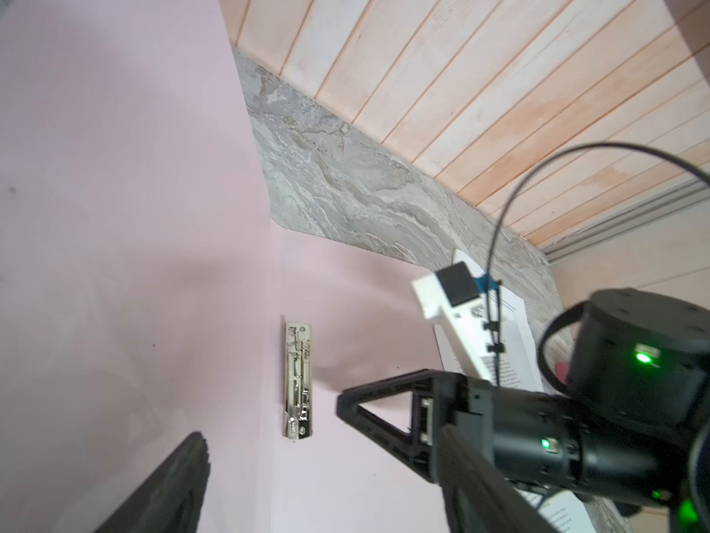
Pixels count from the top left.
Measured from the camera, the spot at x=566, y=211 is 743 mm away.
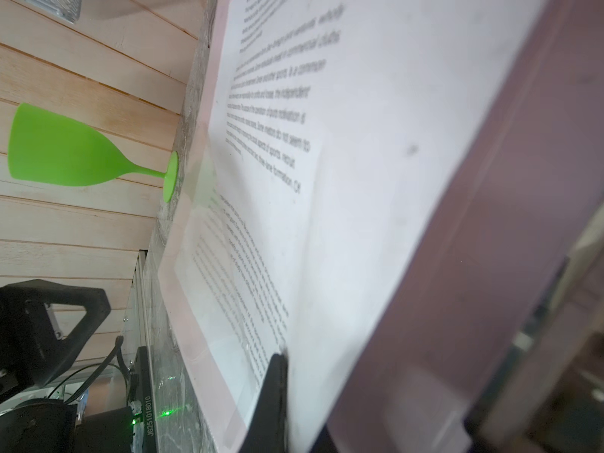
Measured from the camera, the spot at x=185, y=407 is 216 mm away.
